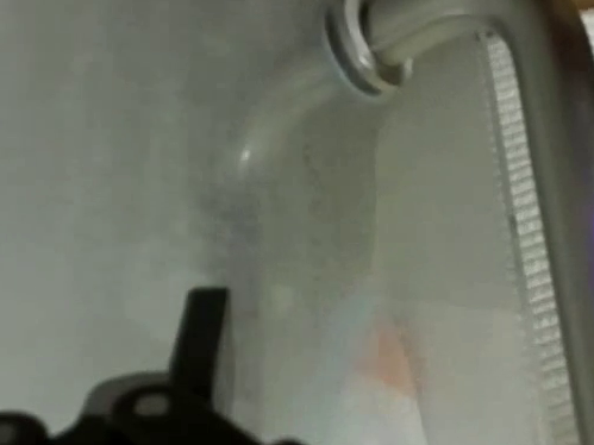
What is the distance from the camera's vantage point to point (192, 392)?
0.400 feet

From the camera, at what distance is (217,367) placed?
13.1 cm

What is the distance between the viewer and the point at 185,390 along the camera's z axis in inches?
4.79

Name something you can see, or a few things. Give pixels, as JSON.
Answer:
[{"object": "handle bar", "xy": [576, 223]}]

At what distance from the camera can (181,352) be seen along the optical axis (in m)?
0.133

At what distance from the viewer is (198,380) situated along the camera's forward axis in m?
0.126

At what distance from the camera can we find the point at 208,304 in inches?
5.90

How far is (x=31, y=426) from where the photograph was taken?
0.111 m

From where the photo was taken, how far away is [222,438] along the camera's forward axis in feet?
0.355
